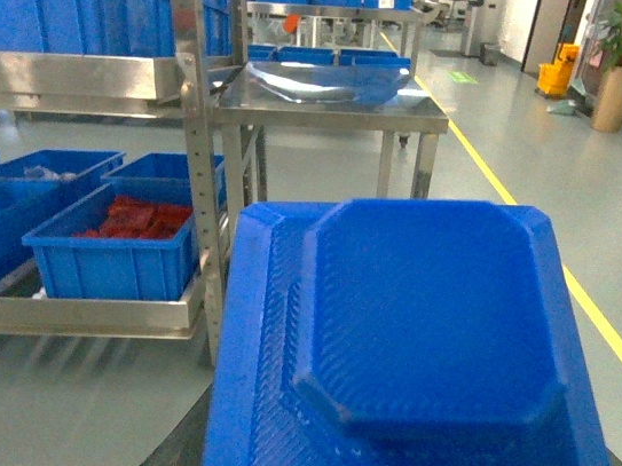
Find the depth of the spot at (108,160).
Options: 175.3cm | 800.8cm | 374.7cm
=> 175.3cm
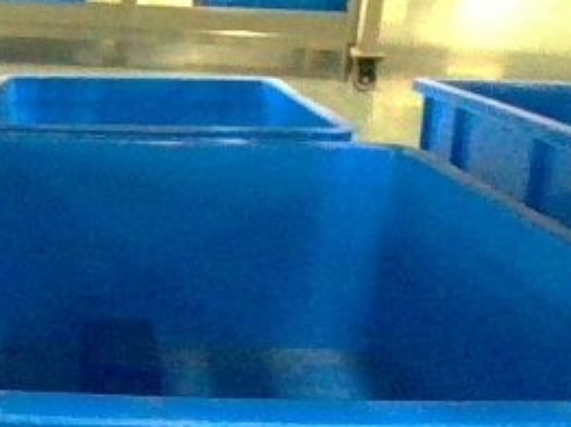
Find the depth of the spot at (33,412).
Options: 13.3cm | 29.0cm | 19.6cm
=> 19.6cm
